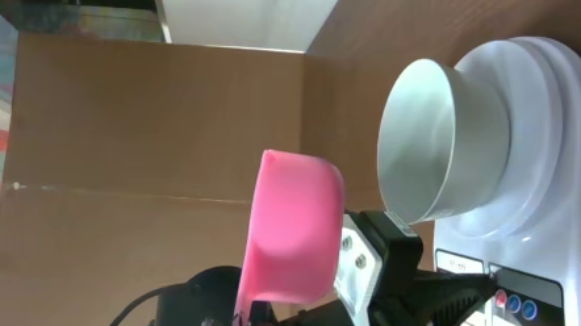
Question: Compared with the spot now at the image centre, does the scale seen at x=521, y=239 slip out of the picture later or earlier when the camera turns right?
Answer: later

Question: Relative to the scale seen at x=521, y=239, is steering to the left a move away from or toward it?
Answer: away from

